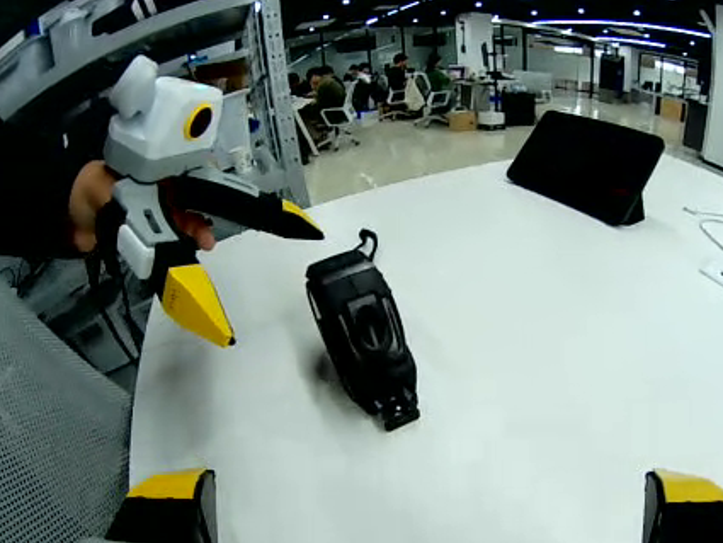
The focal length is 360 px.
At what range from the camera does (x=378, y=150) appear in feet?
13.16

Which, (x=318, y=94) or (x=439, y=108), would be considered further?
(x=439, y=108)

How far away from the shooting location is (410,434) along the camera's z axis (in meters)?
0.20

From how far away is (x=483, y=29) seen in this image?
4.97m

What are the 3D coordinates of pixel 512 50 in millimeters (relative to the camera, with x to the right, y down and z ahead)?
(2424, -3961, 5054)

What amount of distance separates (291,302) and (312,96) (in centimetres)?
470.8

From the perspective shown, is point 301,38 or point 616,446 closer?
point 616,446

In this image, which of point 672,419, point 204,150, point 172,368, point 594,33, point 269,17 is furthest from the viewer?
point 594,33

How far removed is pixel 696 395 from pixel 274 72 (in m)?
1.04

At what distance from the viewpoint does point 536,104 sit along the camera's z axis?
463.1 cm

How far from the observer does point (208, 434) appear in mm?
226

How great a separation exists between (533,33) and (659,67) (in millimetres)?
2318

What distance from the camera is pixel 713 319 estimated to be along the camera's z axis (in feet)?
0.70

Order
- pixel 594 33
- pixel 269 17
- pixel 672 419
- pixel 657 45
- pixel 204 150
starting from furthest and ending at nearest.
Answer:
pixel 594 33, pixel 657 45, pixel 269 17, pixel 204 150, pixel 672 419

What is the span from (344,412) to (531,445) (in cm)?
12.1

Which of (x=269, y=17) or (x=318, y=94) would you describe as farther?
(x=318, y=94)

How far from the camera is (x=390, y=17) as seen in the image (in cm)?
536.0

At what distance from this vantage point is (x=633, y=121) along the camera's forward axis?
394.5cm

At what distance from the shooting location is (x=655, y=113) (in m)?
4.08

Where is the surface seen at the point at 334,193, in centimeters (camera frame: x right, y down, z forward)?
(-23.7, -65.5, 298.3)

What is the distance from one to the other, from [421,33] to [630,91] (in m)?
3.87

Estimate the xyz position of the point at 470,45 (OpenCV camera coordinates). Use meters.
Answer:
(1.663, -3.930, 5.105)

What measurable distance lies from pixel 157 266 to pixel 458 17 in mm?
6747
